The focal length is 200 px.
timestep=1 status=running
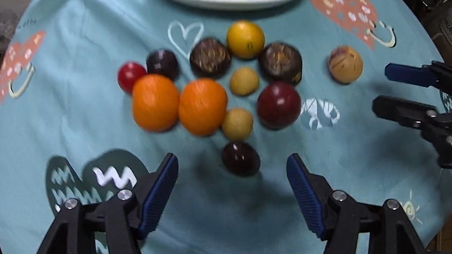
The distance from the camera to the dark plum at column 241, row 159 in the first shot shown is 13.8 cm.
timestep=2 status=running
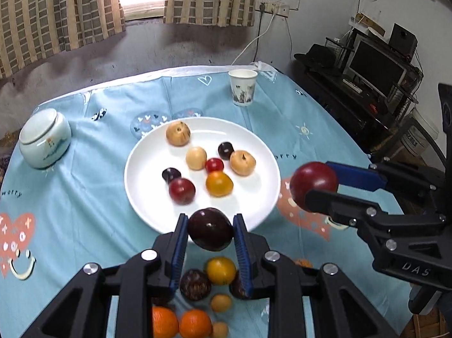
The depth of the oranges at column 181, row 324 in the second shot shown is 16.9 cm.
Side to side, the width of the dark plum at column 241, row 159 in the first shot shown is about 2.8 cm.
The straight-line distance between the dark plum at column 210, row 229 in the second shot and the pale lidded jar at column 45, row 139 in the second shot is 37.7 cm.
